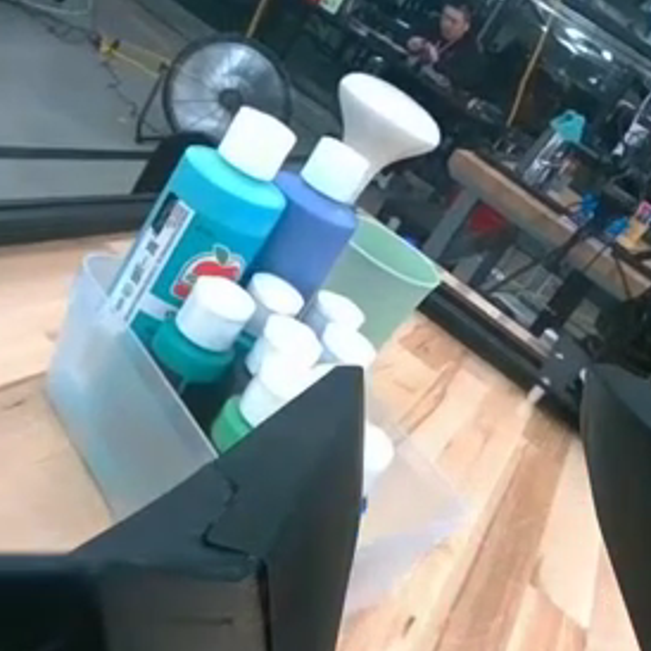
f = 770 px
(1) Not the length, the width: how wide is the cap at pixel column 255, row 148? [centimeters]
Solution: 2.6 cm
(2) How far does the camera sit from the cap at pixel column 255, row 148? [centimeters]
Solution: 33.0 cm
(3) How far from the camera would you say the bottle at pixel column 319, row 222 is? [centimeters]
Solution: 36.1 cm
